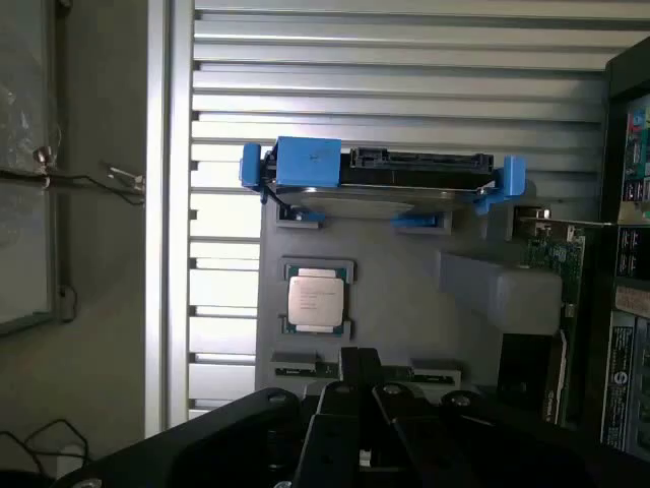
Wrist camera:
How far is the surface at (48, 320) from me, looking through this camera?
42.4 in
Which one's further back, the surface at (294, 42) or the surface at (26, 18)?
the surface at (26, 18)
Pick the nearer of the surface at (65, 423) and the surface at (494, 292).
the surface at (494, 292)
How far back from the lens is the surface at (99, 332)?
46.2 in
